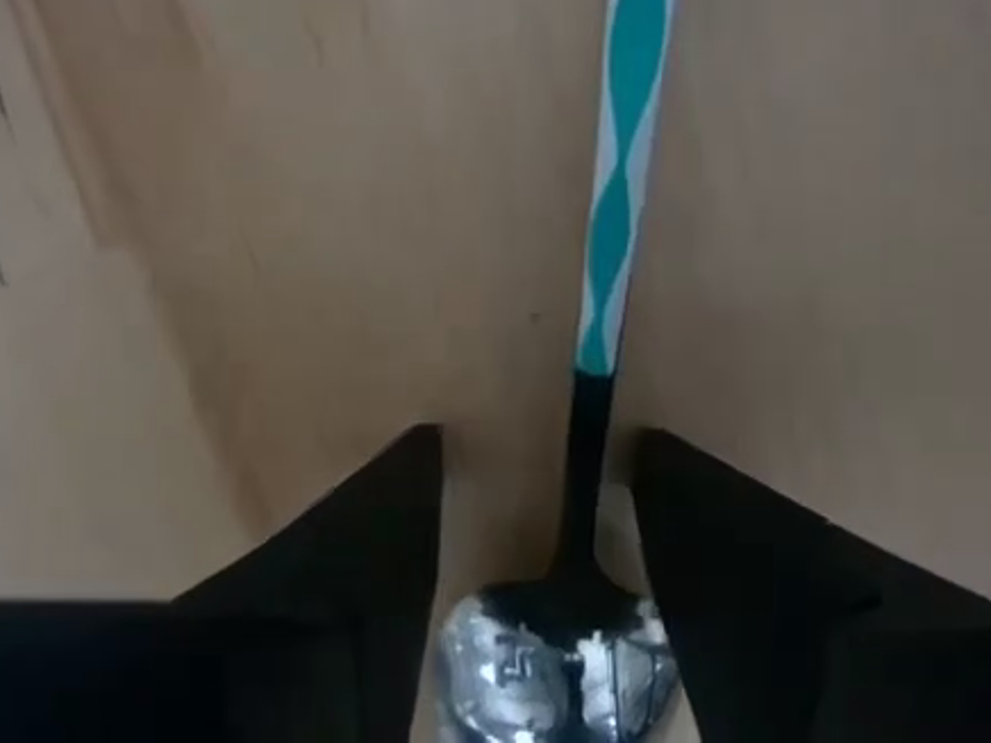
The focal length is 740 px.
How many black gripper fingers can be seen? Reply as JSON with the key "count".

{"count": 2}

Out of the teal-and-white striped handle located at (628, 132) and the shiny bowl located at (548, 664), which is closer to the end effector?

the shiny bowl

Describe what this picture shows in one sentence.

A spoon-like utensil with a teal-and-white patterned handle and a shiny metal end lies on a wooden surface, with the two black fingers of a gripper around its lower part.

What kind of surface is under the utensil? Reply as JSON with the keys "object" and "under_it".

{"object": "utensil", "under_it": "wooden surface"}

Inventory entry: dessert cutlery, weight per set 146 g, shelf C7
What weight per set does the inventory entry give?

146 g

